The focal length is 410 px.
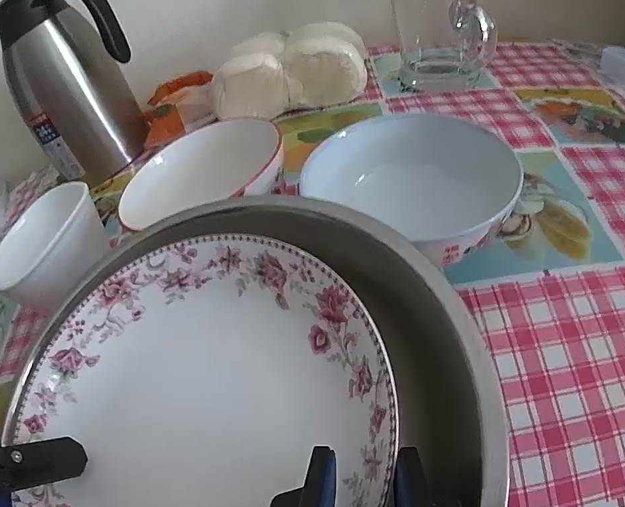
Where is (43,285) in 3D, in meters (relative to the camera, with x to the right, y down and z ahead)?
(-0.197, 0.011, 0.254)

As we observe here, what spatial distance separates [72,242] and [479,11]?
37.1cm

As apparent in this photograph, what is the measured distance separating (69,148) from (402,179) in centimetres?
37.3

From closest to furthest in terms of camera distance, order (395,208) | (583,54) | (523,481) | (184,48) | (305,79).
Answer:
(523,481)
(395,208)
(305,79)
(583,54)
(184,48)

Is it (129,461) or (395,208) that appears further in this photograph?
(395,208)

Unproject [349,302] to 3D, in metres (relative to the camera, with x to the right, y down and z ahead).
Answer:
(0.013, 0.017, 0.145)

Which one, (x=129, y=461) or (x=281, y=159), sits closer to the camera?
(x=129, y=461)

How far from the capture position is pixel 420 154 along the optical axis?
9.46 inches

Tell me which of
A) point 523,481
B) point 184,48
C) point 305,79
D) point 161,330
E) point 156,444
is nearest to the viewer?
point 523,481

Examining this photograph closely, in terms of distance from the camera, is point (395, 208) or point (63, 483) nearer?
point (63, 483)

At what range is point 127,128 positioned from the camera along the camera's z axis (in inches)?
17.16

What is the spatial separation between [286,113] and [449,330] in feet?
1.08

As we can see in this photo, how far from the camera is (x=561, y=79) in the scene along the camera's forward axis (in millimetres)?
361

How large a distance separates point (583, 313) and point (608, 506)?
0.10 metres

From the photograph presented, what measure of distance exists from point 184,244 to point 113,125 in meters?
0.32

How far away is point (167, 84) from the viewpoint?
47.0 cm

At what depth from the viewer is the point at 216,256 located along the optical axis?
7.35 inches

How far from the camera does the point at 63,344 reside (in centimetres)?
17.7

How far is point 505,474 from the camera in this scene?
91 mm

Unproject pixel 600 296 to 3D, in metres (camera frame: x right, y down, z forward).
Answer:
(0.155, 0.015, 0.182)

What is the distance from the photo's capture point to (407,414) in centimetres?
12.2

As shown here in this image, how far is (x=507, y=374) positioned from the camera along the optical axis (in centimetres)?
16.9
